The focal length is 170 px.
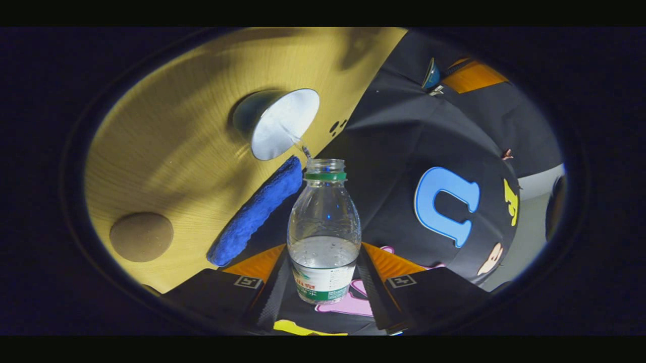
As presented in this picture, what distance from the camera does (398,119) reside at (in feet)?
1.87

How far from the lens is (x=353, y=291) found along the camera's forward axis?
429 millimetres

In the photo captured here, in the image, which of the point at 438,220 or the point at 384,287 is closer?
the point at 384,287

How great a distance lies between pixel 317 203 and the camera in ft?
0.38

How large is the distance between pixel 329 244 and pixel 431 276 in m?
0.07

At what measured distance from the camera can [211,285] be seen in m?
0.06

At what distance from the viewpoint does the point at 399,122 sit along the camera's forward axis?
0.57m

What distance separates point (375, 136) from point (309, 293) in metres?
0.66

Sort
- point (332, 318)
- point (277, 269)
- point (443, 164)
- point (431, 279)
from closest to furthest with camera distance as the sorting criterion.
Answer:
point (431, 279) → point (277, 269) → point (332, 318) → point (443, 164)

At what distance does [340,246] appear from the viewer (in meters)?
0.11

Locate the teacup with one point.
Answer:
[282,124]

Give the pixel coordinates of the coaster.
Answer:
[141,236]

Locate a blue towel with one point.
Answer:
[253, 212]

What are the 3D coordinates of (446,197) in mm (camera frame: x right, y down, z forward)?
(486, 0, 495)

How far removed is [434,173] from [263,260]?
2.104 ft

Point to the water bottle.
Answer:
[323,232]

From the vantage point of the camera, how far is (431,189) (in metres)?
0.52

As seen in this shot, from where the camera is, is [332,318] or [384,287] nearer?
[384,287]

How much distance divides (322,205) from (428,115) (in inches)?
28.83

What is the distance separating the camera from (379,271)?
0.09m

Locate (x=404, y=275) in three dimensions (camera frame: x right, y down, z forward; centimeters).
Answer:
(5.0, 5.2, 7.9)
